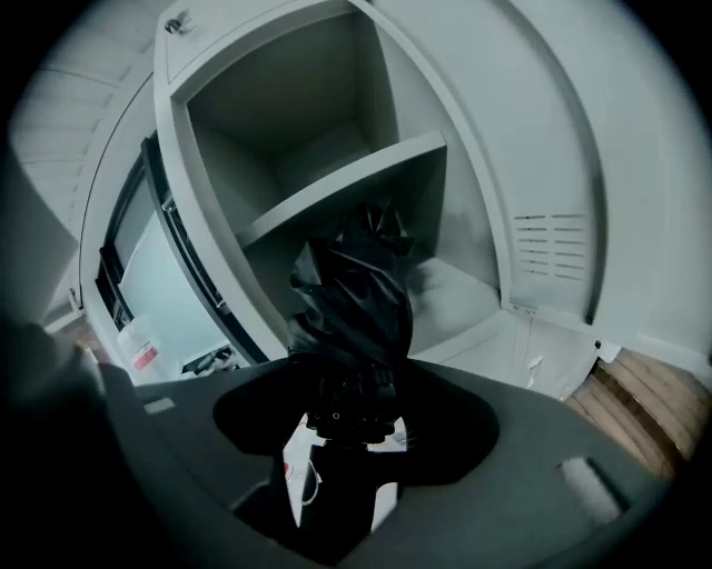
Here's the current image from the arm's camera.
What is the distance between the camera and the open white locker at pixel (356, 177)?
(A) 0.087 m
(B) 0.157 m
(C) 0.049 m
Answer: (B) 0.157 m
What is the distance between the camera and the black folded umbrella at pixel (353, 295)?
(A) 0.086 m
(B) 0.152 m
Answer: (A) 0.086 m
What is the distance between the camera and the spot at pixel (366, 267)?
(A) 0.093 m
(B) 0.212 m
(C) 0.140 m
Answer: (A) 0.093 m
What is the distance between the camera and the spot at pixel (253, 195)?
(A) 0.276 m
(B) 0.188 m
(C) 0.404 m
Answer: (A) 0.276 m
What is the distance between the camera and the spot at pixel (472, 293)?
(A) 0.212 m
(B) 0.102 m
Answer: (A) 0.212 m
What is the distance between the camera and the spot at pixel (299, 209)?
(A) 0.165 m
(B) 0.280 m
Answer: (A) 0.165 m
